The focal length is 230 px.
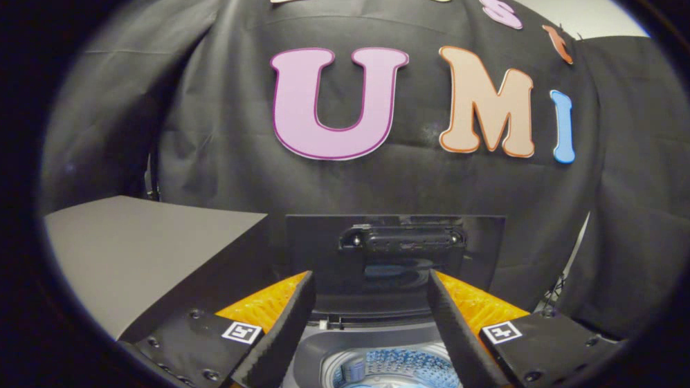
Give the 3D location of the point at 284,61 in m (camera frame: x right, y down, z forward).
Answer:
(-0.145, -0.329, 0.405)

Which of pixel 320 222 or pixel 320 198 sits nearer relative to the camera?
pixel 320 222

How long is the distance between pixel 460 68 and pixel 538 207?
487 mm

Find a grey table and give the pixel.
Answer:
(144, 243)

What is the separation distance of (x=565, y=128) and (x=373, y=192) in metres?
0.658

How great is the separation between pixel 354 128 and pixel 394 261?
29.3 cm

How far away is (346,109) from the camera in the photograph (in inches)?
16.86

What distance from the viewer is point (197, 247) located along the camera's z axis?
0.185m

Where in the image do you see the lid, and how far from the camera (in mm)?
[394, 263], 311 mm

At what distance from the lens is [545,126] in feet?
1.387

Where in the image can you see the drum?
[407,364]

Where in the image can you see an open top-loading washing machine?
[318,364]

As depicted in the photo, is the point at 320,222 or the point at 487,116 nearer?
the point at 320,222

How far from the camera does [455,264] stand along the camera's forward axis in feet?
1.006

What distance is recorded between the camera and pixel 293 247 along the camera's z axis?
0.316m

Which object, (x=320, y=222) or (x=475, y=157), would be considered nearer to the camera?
(x=320, y=222)

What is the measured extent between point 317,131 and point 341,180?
12.5 centimetres

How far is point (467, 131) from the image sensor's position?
16.72 inches

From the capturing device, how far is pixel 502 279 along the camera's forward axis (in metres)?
0.513

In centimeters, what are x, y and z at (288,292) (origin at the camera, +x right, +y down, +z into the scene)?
(-3.5, 6.5, 11.7)

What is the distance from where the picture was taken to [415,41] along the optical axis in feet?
1.287
